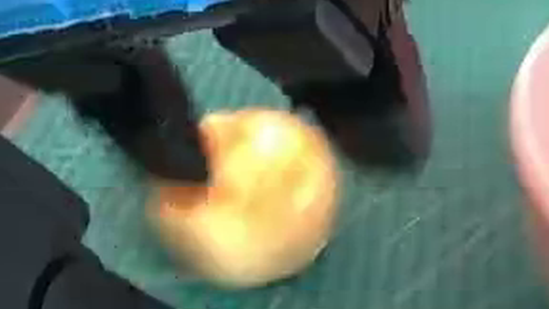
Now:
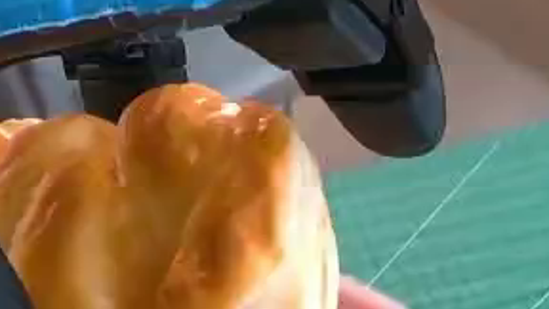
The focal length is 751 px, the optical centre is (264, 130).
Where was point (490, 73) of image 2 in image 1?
out of view
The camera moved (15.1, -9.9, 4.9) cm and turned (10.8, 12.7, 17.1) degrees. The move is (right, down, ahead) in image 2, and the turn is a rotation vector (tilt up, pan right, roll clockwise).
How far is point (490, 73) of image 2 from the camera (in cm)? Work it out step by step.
In image 1: out of view, so can't triangulate
Depth by eye ≈ 187.5 cm
